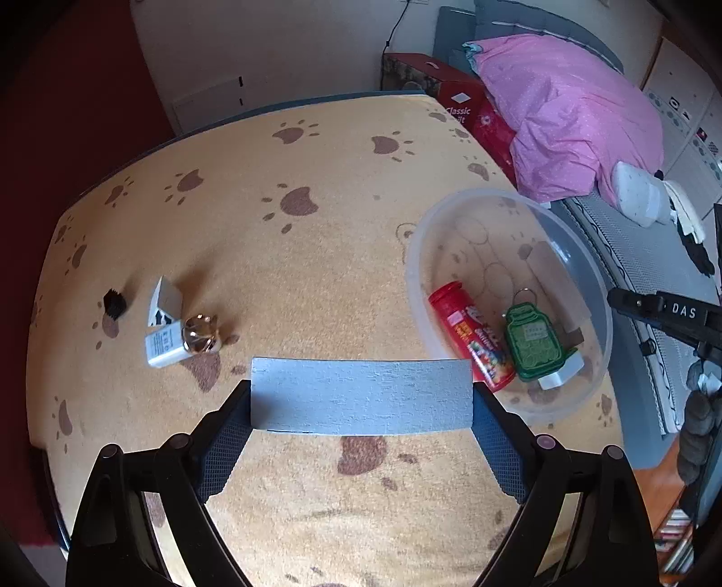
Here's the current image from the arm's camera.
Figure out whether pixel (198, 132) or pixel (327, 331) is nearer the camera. Pixel (327, 331), by the look of it.
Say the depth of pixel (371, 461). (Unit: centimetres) Approximately 18.5 centimetres.
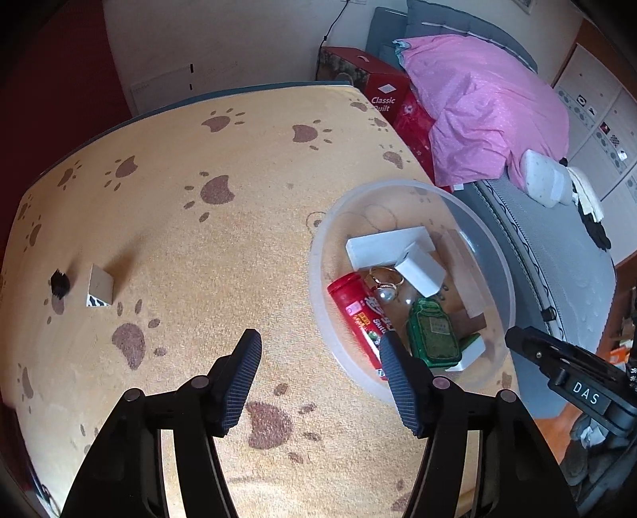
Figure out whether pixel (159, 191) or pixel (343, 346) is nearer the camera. Pixel (343, 346), by the look of it.
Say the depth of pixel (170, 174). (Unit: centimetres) Approximately 24.4 centimetres.
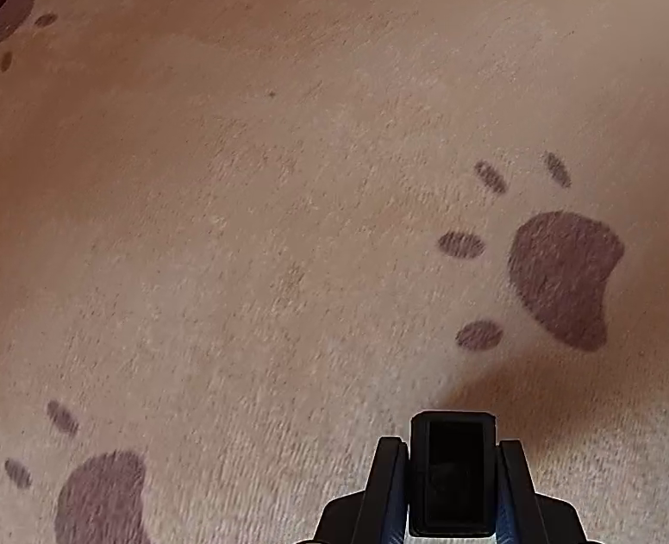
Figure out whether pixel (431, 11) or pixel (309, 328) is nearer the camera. Pixel (309, 328), by the look of it.
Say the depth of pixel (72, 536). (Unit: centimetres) Approximately 13.0 centimetres.
